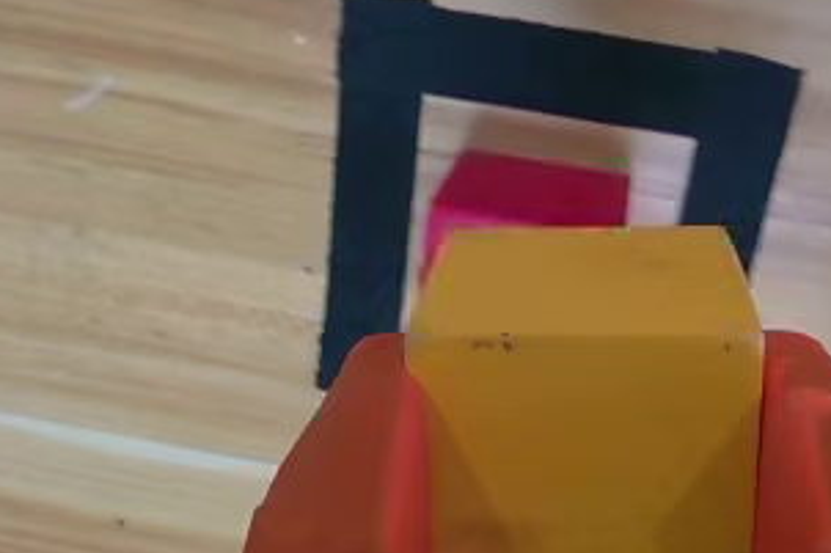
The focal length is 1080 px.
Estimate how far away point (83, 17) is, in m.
0.245
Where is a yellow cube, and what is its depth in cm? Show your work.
Location: (587, 359)
Opposite edges: (430, 420), (758, 420)
Apparent span = 758 − 430 = 328 px
True span ≈ 3.9 cm
Depth = focal length × true span / apparent span = 1080 × 3.9 / 328 = 12.8 cm
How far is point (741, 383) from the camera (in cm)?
12.5
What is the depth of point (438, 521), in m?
0.135
